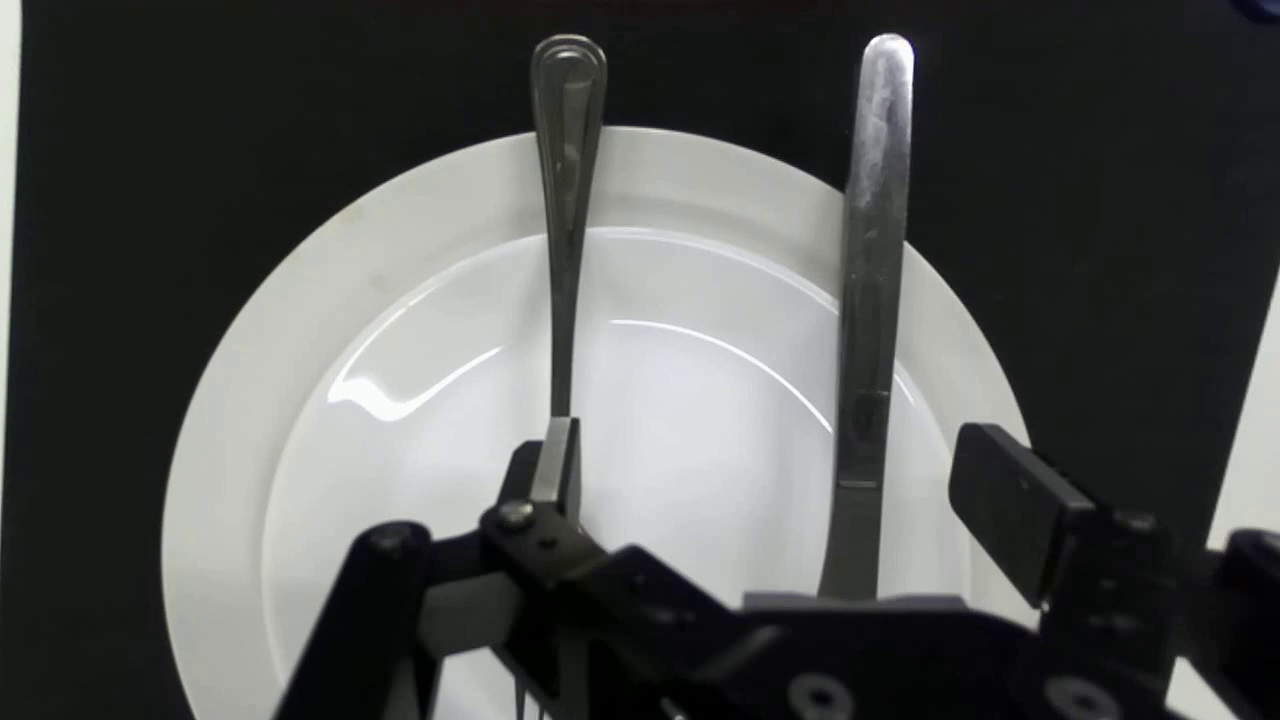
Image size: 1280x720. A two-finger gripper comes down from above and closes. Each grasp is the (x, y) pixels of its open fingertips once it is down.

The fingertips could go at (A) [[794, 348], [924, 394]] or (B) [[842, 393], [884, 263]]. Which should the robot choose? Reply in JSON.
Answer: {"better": "A", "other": "too_narrow"}

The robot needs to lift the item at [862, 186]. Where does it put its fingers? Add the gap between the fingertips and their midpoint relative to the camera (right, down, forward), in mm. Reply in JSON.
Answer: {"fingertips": [[793, 328], [933, 331]], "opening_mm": 37, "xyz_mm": [63, -8, 185]}

